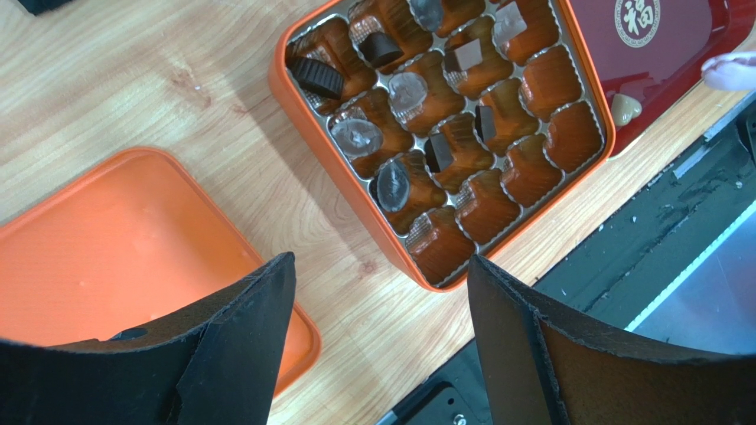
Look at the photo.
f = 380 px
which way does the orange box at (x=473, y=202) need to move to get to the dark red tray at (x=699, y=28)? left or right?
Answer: right
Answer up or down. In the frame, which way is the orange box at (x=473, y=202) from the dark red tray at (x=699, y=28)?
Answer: down
